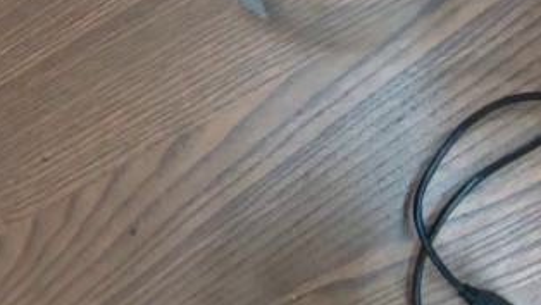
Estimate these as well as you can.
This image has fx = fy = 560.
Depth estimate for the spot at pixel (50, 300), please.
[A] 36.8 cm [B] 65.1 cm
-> A
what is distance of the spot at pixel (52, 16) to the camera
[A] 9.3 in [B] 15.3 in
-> B
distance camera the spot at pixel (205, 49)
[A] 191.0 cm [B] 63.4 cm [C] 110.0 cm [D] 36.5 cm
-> D
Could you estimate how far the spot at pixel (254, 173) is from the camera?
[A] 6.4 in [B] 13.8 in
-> B
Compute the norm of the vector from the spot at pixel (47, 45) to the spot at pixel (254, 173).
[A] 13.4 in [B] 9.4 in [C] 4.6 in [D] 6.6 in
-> D
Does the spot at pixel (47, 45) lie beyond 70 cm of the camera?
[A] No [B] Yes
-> A
